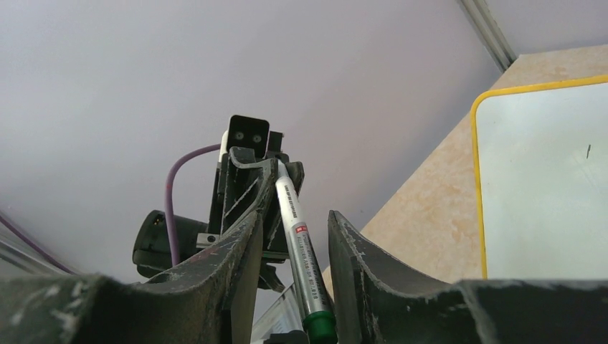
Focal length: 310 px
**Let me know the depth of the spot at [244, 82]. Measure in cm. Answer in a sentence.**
From the viewpoint of this photo, the spot at [244, 82] is 62.9 centimeters away.

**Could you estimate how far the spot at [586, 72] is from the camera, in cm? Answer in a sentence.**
Looking through the camera, the spot at [586, 72] is about 55.4 centimeters away.

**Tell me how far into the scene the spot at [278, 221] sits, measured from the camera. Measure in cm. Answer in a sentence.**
Relative to the camera, the spot at [278, 221] sits at a depth of 20.6 centimeters.

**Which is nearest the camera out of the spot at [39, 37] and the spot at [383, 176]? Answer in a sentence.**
Between the spot at [39, 37] and the spot at [383, 176], the lens is nearest to the spot at [39, 37].

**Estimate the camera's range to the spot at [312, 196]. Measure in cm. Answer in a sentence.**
The distance from the camera to the spot at [312, 196] is 72.8 centimeters.

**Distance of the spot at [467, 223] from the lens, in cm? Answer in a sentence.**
From where the picture was taken, the spot at [467, 223] is about 52.3 centimeters away.

